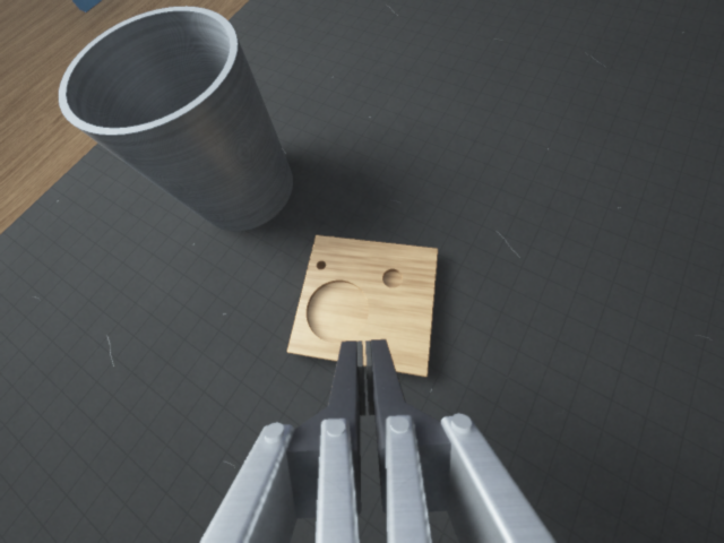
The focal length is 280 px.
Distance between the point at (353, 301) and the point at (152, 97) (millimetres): 192
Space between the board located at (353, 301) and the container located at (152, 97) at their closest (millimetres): 44
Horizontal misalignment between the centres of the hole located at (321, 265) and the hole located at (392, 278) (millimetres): 51
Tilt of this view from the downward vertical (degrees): 21
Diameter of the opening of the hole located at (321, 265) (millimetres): 7
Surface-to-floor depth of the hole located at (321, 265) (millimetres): 7
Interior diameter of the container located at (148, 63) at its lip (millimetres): 87
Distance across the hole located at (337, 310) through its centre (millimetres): 42
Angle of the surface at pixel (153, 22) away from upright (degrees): 3
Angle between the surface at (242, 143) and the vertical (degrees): 3
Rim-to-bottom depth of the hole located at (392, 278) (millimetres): 5
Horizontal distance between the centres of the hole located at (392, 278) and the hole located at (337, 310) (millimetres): 43
